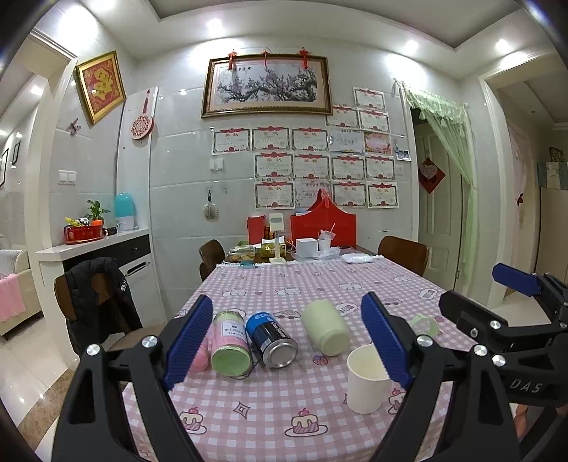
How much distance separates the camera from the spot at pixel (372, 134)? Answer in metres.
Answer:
1.476 metres
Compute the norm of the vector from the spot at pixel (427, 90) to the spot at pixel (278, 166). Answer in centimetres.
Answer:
172.9 centimetres
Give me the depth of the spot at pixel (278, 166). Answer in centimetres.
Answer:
147.3 centimetres
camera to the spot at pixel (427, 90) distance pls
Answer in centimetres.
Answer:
143.9 centimetres
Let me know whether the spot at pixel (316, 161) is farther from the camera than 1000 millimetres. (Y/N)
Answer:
Y
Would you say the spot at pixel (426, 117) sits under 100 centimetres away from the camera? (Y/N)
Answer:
N
